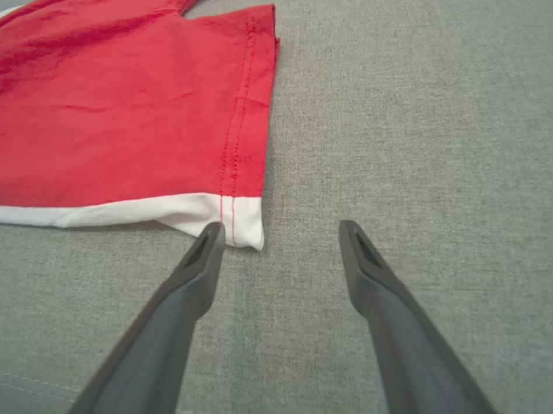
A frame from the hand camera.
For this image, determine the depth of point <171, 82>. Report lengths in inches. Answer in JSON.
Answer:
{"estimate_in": 6.5}
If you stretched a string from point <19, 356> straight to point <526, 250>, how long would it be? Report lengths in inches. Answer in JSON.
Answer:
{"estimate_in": 8.2}
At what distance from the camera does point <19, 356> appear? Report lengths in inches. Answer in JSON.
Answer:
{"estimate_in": 4.6}
